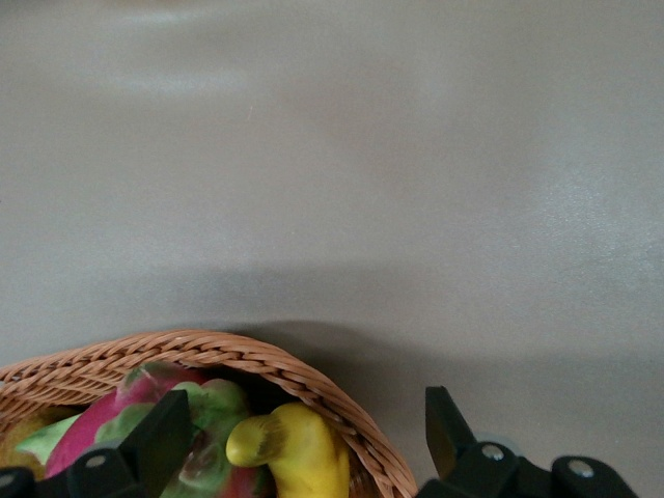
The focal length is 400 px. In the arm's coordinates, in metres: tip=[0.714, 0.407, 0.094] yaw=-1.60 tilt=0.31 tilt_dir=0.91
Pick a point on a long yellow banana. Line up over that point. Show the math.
Long yellow banana: pixel (305, 453)
Going straight down, the gripper lands at: (324, 381)
Error right in the picture ≈ -0.007 m
Error up in the picture ≈ -0.030 m
Picture right, in the arm's axes = (cos(yaw), sin(yaw)) = (cos(-1.60), sin(-1.60)) = (-0.029, -1.000)
Picture up, in the arm's axes = (-sin(yaw), cos(yaw)) = (1.000, -0.029)
Move = error right × picture right + error up × picture up = -0.007 × (-0.029, -1.000) + (-0.030) × (1.000, -0.029) = (-0.030, 0.008) m
Target = tip + move = (0.714, 0.407) + (-0.030, 0.008) = (0.684, 0.415) m
Distance to move = √((-0.030)² + 0.008²) = 0.031 m
Already lined up (within 0.02 m)? 0.031 ≥ 0.02, so no
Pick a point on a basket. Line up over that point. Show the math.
Basket: pixel (70, 378)
Going straight down, the gripper lands at: (324, 381)
Error right in the picture ≈ -0.163 m
Error up in the picture ≈ -0.010 m
Picture right, in the arm's axes = (cos(yaw), sin(yaw)) = (cos(-1.60), sin(-1.60)) = (-0.029, -1.000)
Picture up, in the arm's axes = (-sin(yaw), cos(yaw)) = (1.000, -0.029)
Move = error right × picture right + error up × picture up = -0.163 × (-0.029, -1.000) + (-0.010) × (1.000, -0.029) = (-0.005, 0.163) m
Target = tip + move = (0.714, 0.407) + (-0.005, 0.163) = (0.709, 0.570) m
Distance to move = √((-0.005)² + 0.163²) = 0.163 m
Already lined up (within 0.02 m)? 0.163 ≥ 0.02, so no
